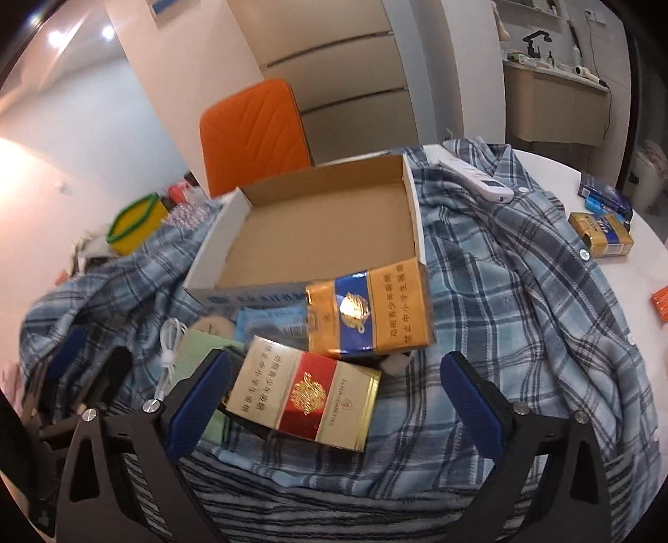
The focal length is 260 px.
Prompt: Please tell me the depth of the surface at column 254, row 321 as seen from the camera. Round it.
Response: 8 in

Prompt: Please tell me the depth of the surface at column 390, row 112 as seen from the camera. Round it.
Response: 33 in

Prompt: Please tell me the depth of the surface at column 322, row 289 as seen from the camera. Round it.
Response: 7 in

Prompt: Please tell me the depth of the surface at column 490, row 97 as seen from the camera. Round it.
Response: 30 in

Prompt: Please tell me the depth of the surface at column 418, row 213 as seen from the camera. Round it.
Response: 8 in

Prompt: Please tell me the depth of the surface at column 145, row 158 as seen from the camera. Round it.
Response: 87 in

